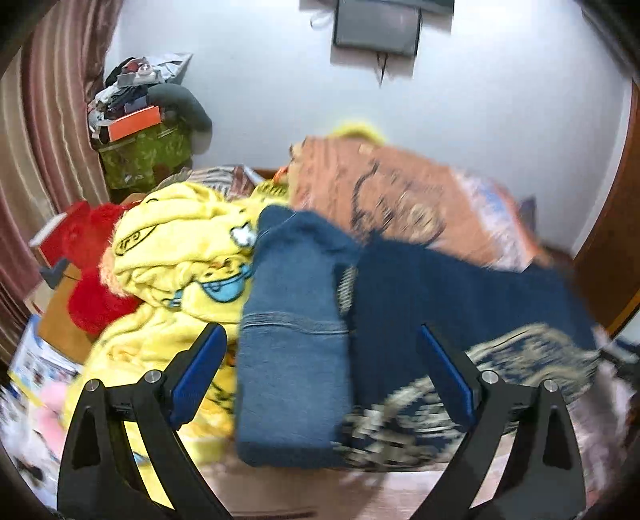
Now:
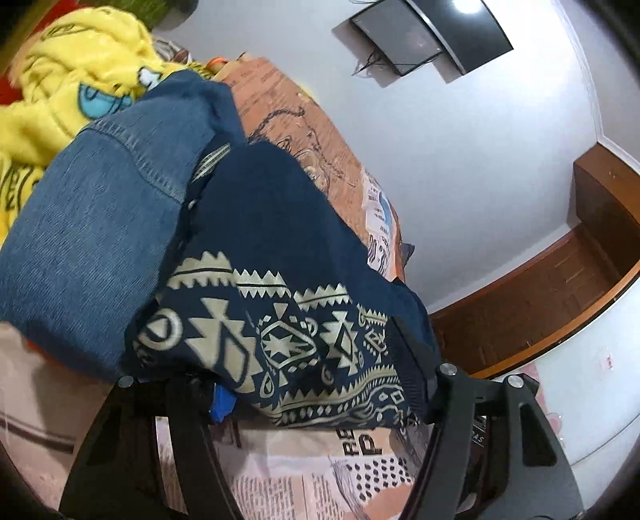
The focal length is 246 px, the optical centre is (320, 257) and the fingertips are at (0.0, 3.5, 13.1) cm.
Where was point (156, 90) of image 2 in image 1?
[261, 248]
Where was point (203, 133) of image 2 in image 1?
[326, 266]
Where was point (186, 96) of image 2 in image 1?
[289, 242]
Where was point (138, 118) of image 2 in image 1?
[275, 292]
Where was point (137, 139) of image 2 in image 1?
[288, 313]
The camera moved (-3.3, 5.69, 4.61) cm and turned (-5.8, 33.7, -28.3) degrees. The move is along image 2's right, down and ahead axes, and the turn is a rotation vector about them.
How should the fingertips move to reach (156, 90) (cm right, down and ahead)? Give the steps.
Same point in image 1: (261, 248)
Lens distortion: too large to triangulate
Depth by eye ≈ 15.6 cm
Right of the camera ≈ -16.0 cm
Down from the camera ≈ -16.2 cm
From the fingertips = (right, down, depth) - fingertips = (-16.0, -16.2, 15.6) - (0.0, 3.5, 13.1) = (-16.0, -19.7, 2.5) cm
Between the fingers? no
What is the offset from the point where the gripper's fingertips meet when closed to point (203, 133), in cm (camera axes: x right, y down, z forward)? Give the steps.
Same point in image 1: (326, 266)
Lens distortion: too large to triangulate
Depth by eye ≈ 17.3 cm
Right of the camera ≈ -10.0 cm
Down from the camera ≈ -10.5 cm
From the fingertips = (right, down, depth) - fingertips = (-10.0, -10.5, 17.3) - (0.0, 3.5, 13.1) = (-10.0, -14.0, 4.2) cm
Between the fingers? no
